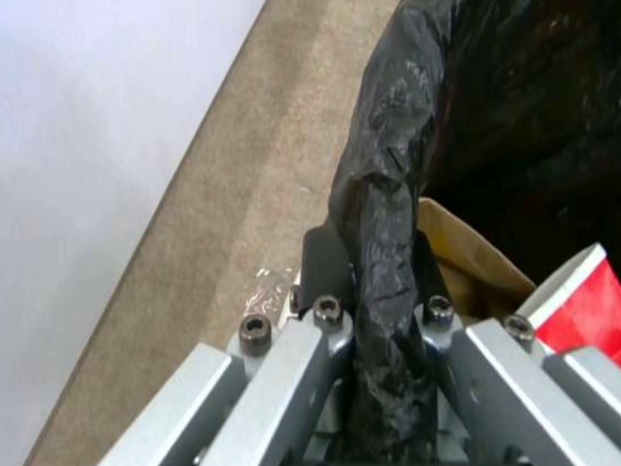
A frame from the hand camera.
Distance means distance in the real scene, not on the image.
Any idea how far the point at x=185, y=33 is from the point at x=87, y=94? No need to be exact.
Answer:
205 millimetres
So which is further, the point at x=408, y=90 or the point at x=389, y=379?
Answer:
The point at x=408, y=90
So how far away from us is the point at x=87, y=94 in this picture? No need to be exact.
Answer:
439 millimetres
How far are the point at x=378, y=365 and the point at x=389, y=379 from each other? No need to be exact.
Answer:
4 millimetres
how far away is the point at x=197, y=112 from the camera in this shot
No need to be exact.
Answer:
675 millimetres
the depth at the point at x=504, y=354? No need to be exact.
Answer:
78 millimetres
